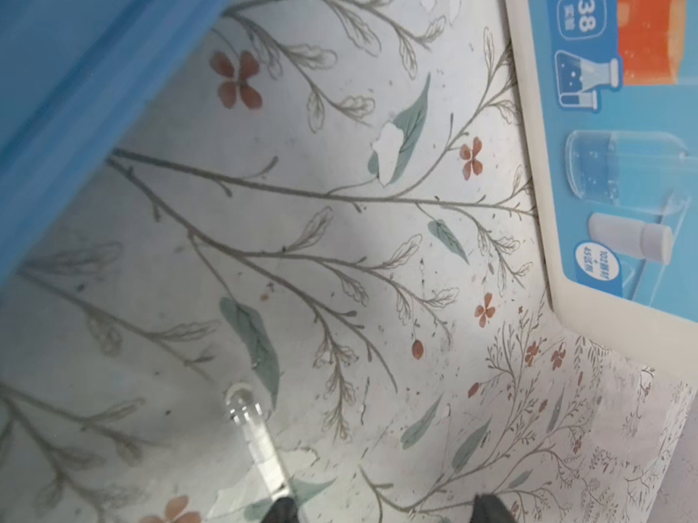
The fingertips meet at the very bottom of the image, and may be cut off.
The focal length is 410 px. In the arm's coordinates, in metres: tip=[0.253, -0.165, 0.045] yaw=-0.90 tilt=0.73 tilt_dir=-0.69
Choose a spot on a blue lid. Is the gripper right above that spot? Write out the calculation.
Blue lid: at (16, 35)
Spot straight below the gripper: (293, 427)
Gap right in the image ≈ -0.043 m
Gap up in the image ≈ 0.092 m
Image right, in the arm's axes = (cos(yaw), sin(yaw)) = (cos(-0.90), sin(-0.90)) = (0.622, -0.783)
Image up, in the arm's axes = (-sin(yaw), cos(yaw)) = (0.783, 0.622)
Move = gap right × image right + gap up × image up = -0.043 × (0.622, -0.783) + 0.092 × (0.783, 0.622) = (0.045, 0.091) m
New position = tip + move = (0.253, -0.165) + (0.045, 0.091) = (0.298, -0.074) m
Distance to move = √(0.045² + 0.091²) = 0.102 m
Lined up (within 0.02 m)? 0.102 ≥ 0.02, so no
